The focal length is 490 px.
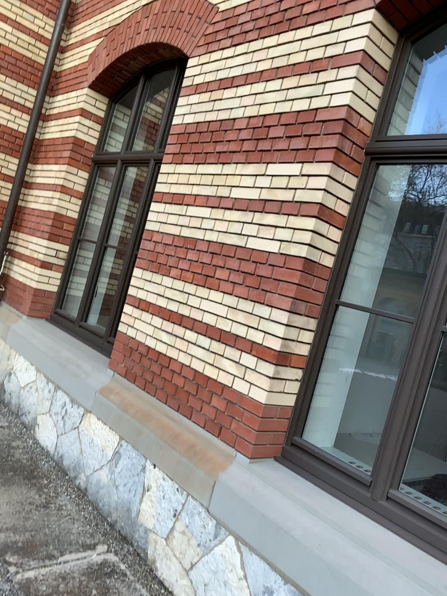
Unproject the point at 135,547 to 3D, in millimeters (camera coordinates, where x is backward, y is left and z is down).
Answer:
(-2887, 512, 1492)

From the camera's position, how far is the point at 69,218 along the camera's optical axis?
195 inches

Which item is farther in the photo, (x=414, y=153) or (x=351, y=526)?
(x=414, y=153)

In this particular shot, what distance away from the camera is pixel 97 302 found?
4516 mm

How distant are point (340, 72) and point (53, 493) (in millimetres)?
3103

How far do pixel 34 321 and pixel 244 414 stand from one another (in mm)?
2961

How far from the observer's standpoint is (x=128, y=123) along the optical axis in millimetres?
4617

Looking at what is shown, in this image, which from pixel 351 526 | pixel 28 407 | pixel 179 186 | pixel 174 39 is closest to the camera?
pixel 351 526

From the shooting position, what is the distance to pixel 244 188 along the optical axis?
2.91 m

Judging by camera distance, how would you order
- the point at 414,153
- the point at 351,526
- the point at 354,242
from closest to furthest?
1. the point at 351,526
2. the point at 414,153
3. the point at 354,242

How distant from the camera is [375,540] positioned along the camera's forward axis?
1995mm

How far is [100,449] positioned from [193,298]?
4.15 feet

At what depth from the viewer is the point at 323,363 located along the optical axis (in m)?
2.75

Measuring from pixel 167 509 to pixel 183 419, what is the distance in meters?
0.50

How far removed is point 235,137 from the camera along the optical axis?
3047 millimetres

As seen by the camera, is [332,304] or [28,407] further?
[28,407]

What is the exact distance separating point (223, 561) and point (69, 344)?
2.44 meters

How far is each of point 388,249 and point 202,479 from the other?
274 centimetres

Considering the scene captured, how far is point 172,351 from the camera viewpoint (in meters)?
3.12

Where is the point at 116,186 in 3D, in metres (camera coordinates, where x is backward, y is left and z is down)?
(-4.51, 0.97, -0.96)

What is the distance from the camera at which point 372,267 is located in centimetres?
293

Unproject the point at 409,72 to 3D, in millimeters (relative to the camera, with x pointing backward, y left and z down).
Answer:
(-2887, -1091, -1280)

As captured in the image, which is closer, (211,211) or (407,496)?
(407,496)
